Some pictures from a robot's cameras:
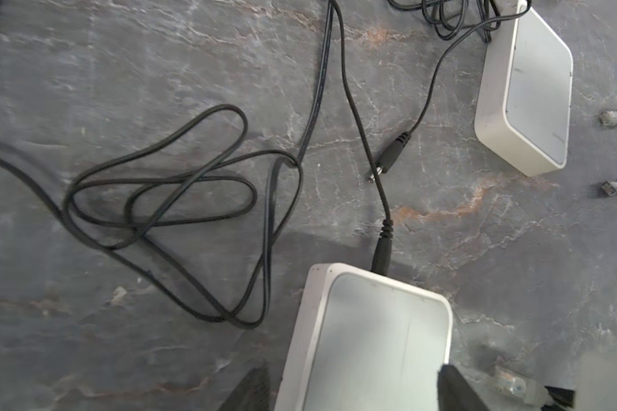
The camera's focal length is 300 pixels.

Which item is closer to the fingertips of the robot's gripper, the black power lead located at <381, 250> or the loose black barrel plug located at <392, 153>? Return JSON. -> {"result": "black power lead"}
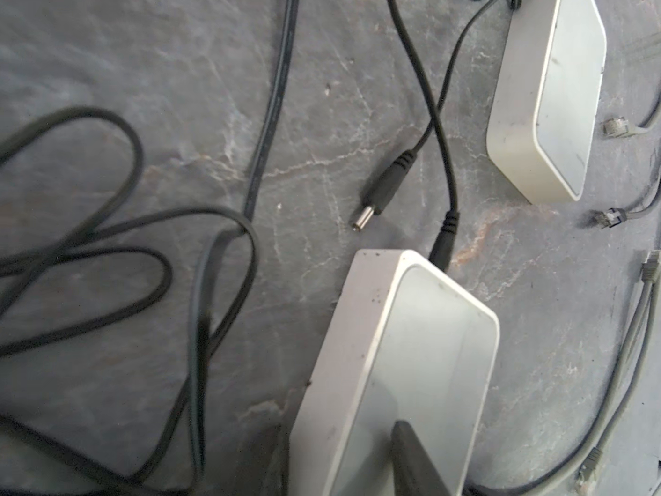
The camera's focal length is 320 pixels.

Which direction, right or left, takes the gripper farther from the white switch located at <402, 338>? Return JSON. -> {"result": "left"}
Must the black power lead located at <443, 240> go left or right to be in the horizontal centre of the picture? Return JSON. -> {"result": "left"}
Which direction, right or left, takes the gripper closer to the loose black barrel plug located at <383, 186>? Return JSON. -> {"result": "right"}
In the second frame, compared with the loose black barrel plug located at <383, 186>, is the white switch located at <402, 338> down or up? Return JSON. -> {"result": "down"}
